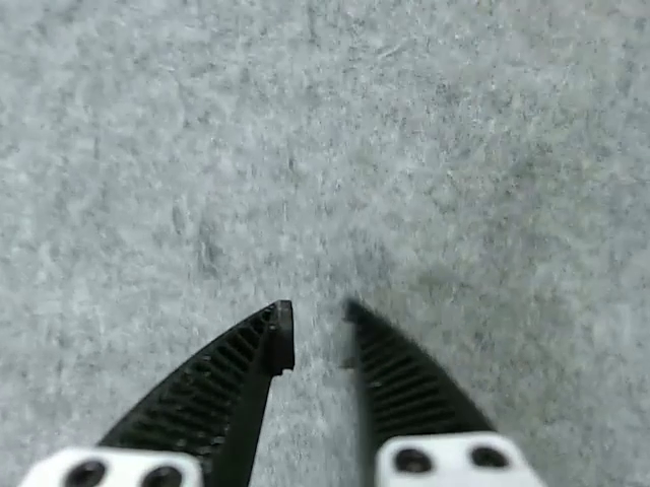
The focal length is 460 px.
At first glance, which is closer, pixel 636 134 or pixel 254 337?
pixel 254 337

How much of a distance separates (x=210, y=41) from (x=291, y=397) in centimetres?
16.3

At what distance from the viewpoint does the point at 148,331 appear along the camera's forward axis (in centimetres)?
18.7

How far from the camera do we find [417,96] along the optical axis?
206mm

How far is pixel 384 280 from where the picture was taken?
188 mm

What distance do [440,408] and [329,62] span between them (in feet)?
0.551

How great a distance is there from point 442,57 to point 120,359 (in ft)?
0.622

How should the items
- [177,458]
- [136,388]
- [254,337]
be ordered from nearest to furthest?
1. [177,458]
2. [254,337]
3. [136,388]

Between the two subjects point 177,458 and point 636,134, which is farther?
point 636,134

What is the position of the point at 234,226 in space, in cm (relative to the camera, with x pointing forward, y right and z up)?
(19.5, -3.2, 0.4)

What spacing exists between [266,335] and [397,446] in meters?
0.050

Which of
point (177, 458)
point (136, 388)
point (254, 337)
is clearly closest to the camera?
point (177, 458)

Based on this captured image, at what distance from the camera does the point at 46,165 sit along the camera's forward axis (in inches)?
8.10

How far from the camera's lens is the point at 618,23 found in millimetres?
212

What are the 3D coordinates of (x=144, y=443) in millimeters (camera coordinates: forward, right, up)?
(82, -29, -36)

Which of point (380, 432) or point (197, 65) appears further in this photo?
point (197, 65)

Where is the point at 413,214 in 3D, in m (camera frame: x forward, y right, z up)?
(0.193, 0.043, 0.010)

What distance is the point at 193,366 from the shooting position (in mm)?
105

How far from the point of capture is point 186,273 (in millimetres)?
191

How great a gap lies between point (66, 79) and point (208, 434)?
0.195 m

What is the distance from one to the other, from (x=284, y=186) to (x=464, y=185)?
0.250ft

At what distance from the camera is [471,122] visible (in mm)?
201

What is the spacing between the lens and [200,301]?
0.188m
